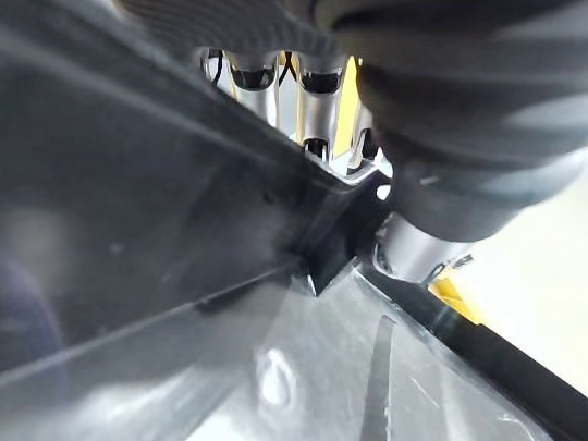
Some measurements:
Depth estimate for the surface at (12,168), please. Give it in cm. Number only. 10.3
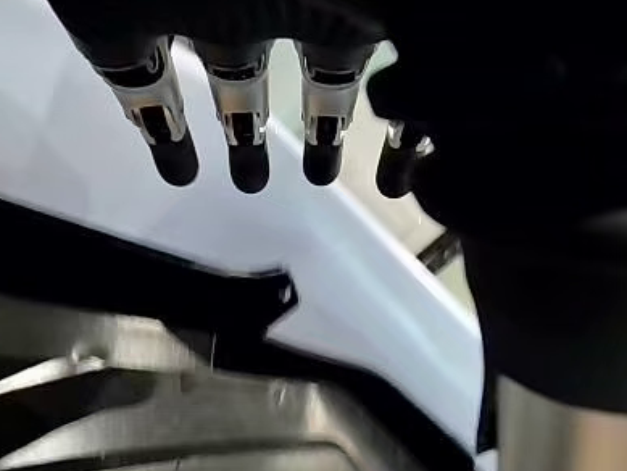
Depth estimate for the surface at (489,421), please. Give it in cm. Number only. 9.8
